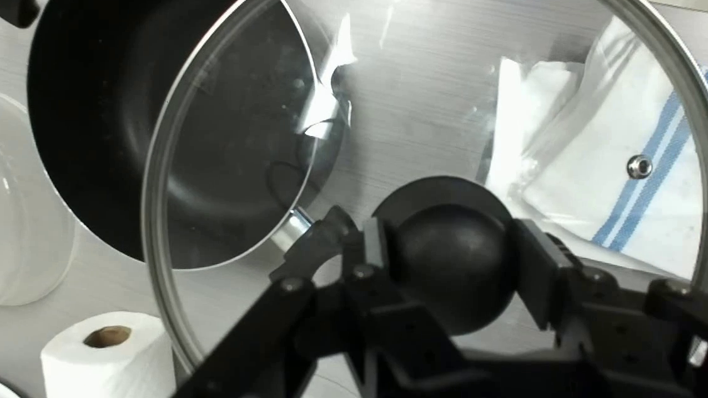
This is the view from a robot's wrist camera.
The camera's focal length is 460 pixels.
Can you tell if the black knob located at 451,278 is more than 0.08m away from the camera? Yes
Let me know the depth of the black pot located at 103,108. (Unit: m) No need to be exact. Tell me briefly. Maybe 0.44m.
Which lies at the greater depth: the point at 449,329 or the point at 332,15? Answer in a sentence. The point at 332,15 sits farther back.
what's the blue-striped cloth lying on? the cloth is lying on a grey metallic-looking surface.
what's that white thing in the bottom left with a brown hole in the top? it's a roll of white paper, like toilet paper.
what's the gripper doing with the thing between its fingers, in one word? holding
